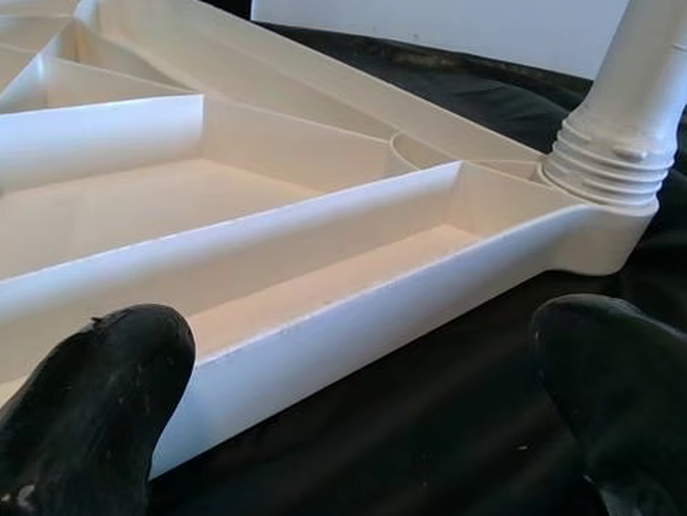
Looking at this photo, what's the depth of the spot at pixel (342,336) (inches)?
Maybe 6.3 inches.

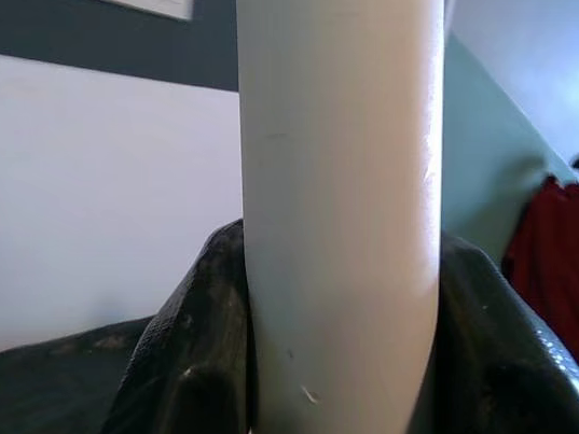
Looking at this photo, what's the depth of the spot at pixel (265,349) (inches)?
Maybe 2.6 inches.

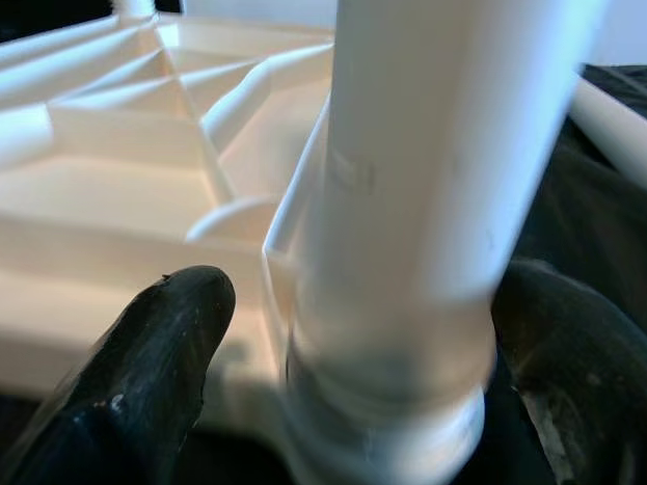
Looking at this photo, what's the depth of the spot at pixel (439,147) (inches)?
Maybe 2.6 inches.

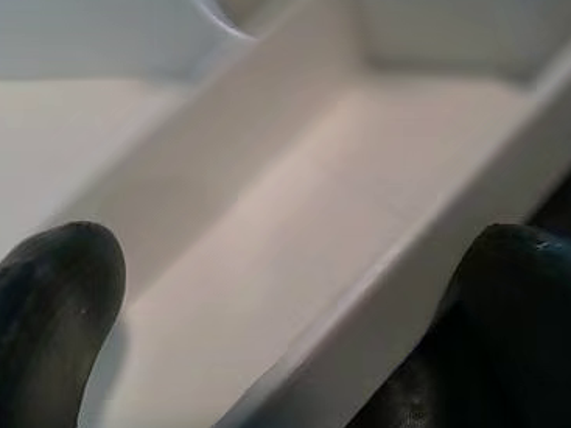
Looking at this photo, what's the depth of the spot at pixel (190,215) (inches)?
Maybe 5.1 inches.

